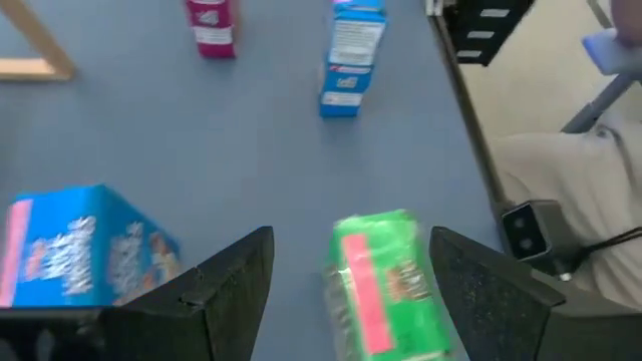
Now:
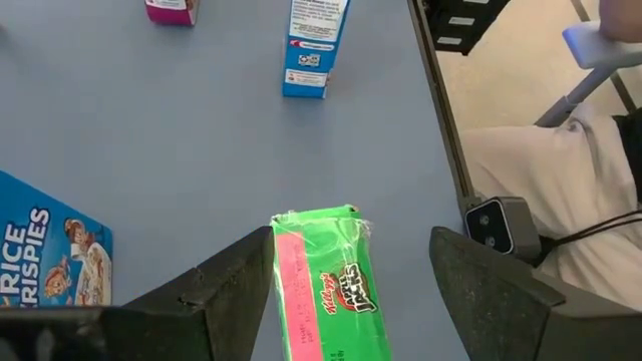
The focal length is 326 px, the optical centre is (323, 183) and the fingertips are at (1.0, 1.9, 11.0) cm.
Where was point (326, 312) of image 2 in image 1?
[392, 300]
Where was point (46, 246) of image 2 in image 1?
[140, 254]
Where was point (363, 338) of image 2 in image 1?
[425, 321]
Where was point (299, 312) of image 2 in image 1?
[369, 301]
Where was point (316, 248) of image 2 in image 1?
[378, 246]
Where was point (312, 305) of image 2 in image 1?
[379, 295]
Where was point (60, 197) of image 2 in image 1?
[144, 212]
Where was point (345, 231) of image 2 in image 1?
[401, 232]
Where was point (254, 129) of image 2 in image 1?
[297, 147]
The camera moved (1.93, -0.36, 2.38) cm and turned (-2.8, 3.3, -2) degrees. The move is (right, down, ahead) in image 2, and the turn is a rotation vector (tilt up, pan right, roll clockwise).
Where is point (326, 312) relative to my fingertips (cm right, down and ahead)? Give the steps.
Same point in image 1: (392, 300)
Lens distortion: small
With the camera's turn undone = (392, 300) rotated by (2.8, -3.3, 2) degrees = (368, 283)
Parallax in x = 368 - 326 = 42 px
Pixels from centre = 368 - 323 = 45 px
Depth = (focal length * move right - pixels from centre * move ahead) / parallax = (326 * 1.93 - 45 * 2.38) / 42 = (629.18 - 107.1) / 42 = 522.08 / 42 = 12.4 cm
Right of the camera = (x - centre x) * depth / focal length = (326 - 323) * 12.4 / 326 = 0.1 cm
Down from the camera = (y - centre y) * depth / focal length = (312 - 183) * 12.4 / 326 = 4.9 cm
From the fingertips = (right, down, depth) - fingertips = (0.1, 4.9, 12.4) - (1.0, 1.9, 11.0) = (-0.9, 3.0, 1.4) cm
Would the fingertips close on that exact spot? no
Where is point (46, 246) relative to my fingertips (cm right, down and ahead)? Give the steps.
Same point in image 1: (140, 254)
Lens distortion: small
With the camera's turn undone = (140, 254) rotated by (2.8, -3.3, 2) degrees = (114, 233)
Parallax in x = 114 - 46 = 68 px
Pixels from centre = 114 - 323 = -209 px
Depth = (focal length * move right - pixels from centre * move ahead) / parallax = (326 * 1.93 - (-209) * 2.38) / 68 = (629.18 - (-497.42)) / 68 = 1126.6 / 68 = 16.6 cm
Right of the camera: about -14.3 cm
Down from the camera: about 3.2 cm
From the fingertips = (right, down, depth) - fingertips = (-14.3, 3.2, 16.6) - (1.0, 1.9, 11.0) = (-15.3, 1.3, 5.6) cm
Would the fingertips close on that exact spot? no
